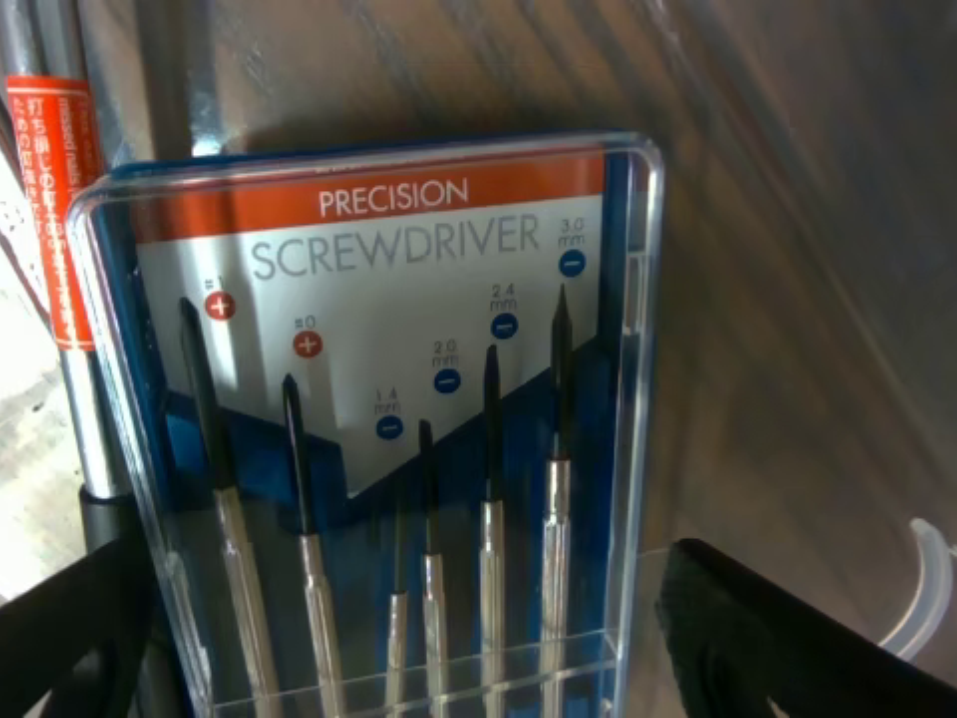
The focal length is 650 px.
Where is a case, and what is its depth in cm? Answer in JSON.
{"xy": [363, 262], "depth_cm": 7.7}
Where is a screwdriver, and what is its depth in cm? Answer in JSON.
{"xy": [319, 609], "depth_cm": 9.1}
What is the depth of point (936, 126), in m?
0.09
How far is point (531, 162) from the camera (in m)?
0.08
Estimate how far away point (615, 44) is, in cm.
9.1
